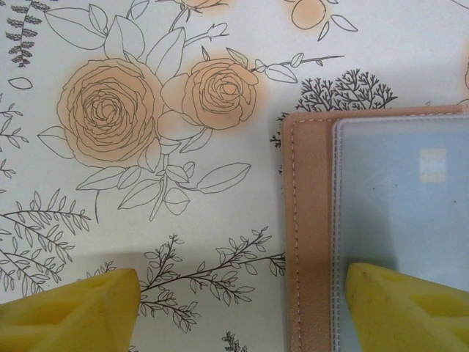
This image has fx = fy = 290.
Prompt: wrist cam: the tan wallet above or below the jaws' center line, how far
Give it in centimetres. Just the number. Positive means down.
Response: -4.4

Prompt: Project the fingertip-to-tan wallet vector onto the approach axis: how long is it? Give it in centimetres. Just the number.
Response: 2.2

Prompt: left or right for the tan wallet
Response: right

